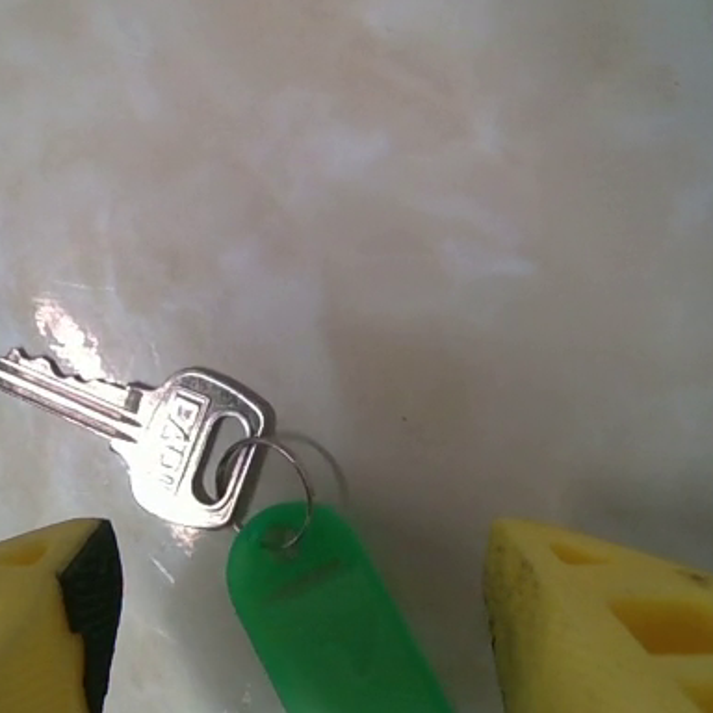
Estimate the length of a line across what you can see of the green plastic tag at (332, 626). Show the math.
True size ≈ 2.1 cm
Edge pixels: (265, 664), (388, 595)
Apparent size = sqrt((388 - 265)^2 + (664 - 595)^2) = 141 px
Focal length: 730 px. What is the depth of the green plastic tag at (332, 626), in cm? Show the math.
Distance = focal length * true size / apparent size = 730 * 2.1 / 141 = 10.9 cm
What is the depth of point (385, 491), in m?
0.11
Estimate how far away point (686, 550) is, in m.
0.10
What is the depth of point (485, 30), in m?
0.12
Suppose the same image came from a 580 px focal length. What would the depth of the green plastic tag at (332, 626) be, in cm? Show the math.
Distance = focal length * true size / apparent size = 580 * 2.1 / 141 = 8.6 cm
